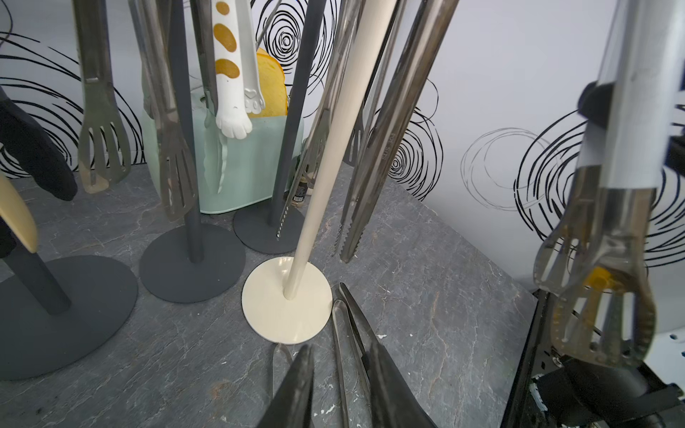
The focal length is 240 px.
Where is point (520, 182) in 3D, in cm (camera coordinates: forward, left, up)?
(58.8, -44.3, 7.9)

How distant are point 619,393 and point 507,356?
0.147 meters

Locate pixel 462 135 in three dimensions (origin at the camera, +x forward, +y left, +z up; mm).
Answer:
(651, -333, 206)

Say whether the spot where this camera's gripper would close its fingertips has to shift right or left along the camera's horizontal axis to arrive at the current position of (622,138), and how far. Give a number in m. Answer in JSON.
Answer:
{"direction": "right", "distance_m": 0.143}

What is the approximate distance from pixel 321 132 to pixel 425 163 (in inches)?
21.75

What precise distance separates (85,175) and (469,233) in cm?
78.3

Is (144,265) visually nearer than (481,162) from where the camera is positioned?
Yes

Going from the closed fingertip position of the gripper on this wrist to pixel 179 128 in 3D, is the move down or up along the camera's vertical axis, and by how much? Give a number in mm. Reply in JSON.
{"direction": "up", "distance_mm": 113}

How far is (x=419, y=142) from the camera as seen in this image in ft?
2.435

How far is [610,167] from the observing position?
12.6 cm

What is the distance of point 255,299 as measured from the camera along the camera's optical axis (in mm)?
355

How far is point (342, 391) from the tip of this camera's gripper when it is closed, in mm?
266

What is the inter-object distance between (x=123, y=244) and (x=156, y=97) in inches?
11.82

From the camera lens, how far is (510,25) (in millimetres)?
529

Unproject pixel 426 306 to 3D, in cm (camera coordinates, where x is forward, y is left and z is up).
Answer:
(45.2, -16.3, -15.8)

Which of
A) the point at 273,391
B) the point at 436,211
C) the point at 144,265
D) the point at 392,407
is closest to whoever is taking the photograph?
the point at 392,407

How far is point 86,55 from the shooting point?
15.4cm

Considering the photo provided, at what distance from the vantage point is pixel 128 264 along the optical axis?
0.337m

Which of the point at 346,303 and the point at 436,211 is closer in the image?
the point at 346,303

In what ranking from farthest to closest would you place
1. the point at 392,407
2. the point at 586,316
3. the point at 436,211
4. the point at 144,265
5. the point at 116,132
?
the point at 436,211, the point at 144,265, the point at 116,132, the point at 586,316, the point at 392,407

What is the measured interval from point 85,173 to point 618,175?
0.351m

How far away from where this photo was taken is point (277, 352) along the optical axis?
32.0cm

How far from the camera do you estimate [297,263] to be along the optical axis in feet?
1.099

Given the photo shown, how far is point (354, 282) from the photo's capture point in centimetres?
43.9

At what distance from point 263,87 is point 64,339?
398 millimetres

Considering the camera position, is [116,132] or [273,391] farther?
[273,391]

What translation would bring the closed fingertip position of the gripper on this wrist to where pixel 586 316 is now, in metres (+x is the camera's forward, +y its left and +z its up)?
(0.052, -0.152, -0.007)
